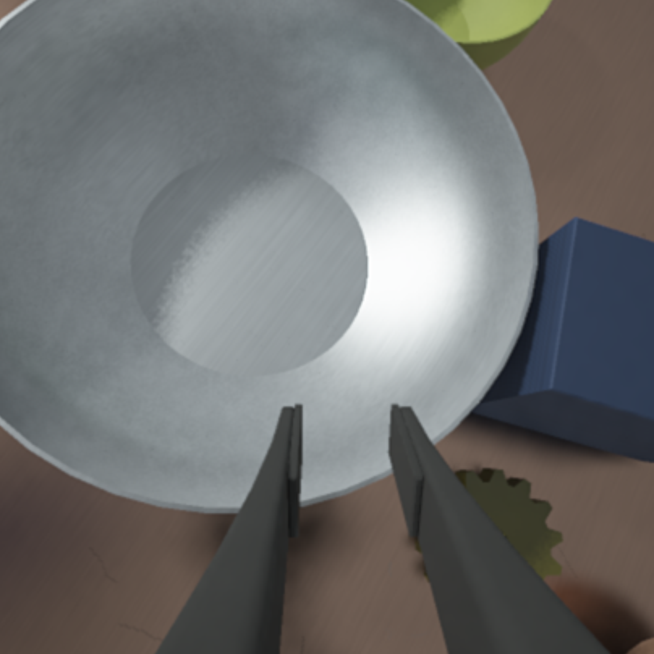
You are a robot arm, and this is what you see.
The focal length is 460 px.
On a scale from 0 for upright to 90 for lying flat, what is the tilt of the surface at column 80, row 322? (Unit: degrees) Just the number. 53
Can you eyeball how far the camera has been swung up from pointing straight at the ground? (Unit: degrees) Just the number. 16
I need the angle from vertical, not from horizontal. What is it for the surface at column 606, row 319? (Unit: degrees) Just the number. 90
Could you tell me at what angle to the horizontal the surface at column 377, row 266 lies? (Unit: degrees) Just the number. 31
